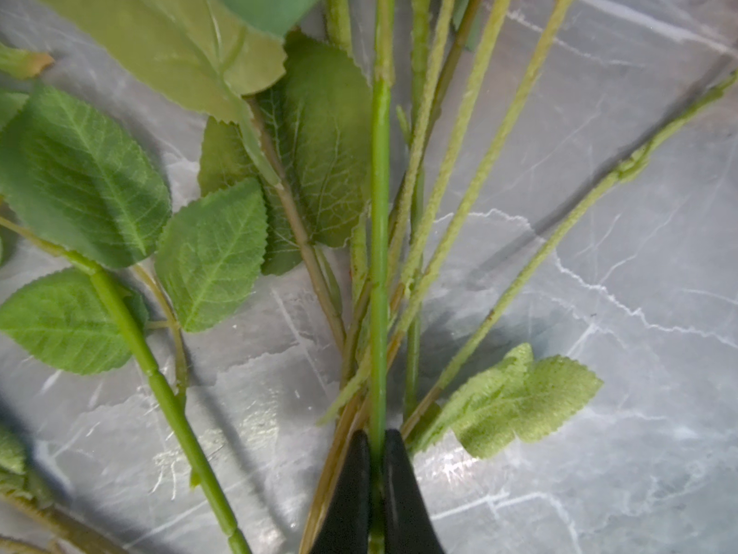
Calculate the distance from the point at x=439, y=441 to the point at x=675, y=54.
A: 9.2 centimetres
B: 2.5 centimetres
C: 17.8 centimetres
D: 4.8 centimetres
C
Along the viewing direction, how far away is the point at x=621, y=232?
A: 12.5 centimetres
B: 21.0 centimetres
A
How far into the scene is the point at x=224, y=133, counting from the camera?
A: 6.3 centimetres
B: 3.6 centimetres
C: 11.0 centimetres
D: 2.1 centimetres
C
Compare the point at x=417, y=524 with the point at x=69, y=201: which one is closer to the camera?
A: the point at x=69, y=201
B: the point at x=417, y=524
B
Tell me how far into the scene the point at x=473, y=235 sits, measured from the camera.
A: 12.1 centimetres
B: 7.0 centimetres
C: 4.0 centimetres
A
